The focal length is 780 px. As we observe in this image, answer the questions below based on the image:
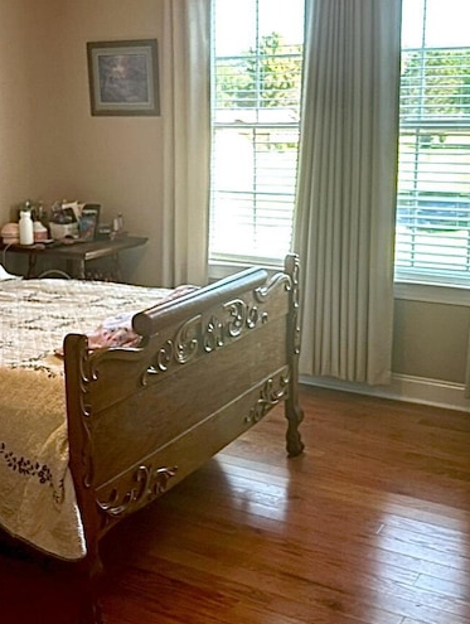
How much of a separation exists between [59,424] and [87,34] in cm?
325

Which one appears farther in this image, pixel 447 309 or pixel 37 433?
pixel 447 309

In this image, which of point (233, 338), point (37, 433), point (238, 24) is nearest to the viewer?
point (37, 433)

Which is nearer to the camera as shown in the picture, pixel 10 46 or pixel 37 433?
pixel 37 433

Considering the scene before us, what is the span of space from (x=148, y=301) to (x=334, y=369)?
1.31 m

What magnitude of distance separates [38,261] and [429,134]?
2.42 m

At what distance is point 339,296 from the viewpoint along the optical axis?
4.15 meters

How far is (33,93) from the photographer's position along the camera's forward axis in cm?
479

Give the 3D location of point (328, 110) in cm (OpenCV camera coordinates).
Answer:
(48, -104, 398)

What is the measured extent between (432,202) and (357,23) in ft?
3.19

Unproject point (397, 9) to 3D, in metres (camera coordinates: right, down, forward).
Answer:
(0.80, -1.48, 3.78)

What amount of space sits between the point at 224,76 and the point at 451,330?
1893 mm

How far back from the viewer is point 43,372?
2.44 meters

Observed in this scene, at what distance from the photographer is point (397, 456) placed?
3.56m

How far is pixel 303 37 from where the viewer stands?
409cm

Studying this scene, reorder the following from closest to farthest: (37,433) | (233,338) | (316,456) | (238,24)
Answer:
1. (37,433)
2. (233,338)
3. (316,456)
4. (238,24)

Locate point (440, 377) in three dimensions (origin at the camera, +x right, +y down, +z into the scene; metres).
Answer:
(1.09, 0.35, 4.14)

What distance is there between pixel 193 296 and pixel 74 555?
897 millimetres

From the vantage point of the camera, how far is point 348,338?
13.7 ft

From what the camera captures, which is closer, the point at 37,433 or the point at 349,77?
the point at 37,433

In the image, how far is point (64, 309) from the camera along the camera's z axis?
3328 millimetres

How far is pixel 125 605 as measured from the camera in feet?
8.15

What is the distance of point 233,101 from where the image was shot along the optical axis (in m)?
4.40
